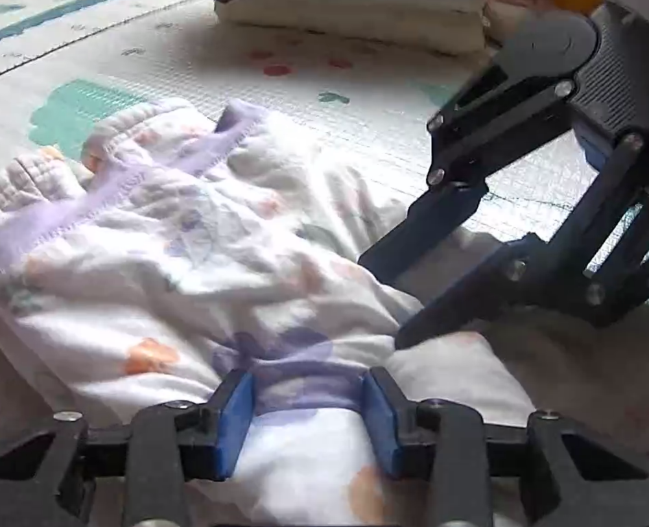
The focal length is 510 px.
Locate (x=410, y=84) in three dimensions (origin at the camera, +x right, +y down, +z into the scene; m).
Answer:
(0.083, -0.172, 0.462)

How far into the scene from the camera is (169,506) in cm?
6.8

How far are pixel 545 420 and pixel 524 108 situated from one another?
0.16 metres

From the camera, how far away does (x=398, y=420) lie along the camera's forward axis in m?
0.11

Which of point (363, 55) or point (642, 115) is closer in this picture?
point (642, 115)

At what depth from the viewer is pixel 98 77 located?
454mm

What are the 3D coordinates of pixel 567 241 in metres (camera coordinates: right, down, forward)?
(0.088, -0.008, 0.170)

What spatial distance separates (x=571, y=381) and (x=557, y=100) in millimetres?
120

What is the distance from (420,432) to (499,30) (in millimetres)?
572

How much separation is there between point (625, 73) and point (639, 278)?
83 millimetres

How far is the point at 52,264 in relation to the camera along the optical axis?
0.17 m

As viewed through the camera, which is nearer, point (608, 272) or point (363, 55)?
point (608, 272)

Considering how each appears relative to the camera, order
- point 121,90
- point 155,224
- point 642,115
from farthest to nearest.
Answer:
point 121,90 → point 155,224 → point 642,115

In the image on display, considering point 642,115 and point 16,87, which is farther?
point 16,87

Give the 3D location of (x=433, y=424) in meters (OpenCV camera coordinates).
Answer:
(0.024, 0.035, 0.105)

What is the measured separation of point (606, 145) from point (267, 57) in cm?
39.5

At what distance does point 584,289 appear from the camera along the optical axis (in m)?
0.17

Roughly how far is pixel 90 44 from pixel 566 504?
636 millimetres

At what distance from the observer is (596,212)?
0.543 feet

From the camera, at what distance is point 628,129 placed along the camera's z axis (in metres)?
0.17

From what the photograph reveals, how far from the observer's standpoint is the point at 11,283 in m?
0.17

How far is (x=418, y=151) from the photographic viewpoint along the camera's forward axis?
37.5 centimetres

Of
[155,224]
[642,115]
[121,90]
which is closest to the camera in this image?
[642,115]
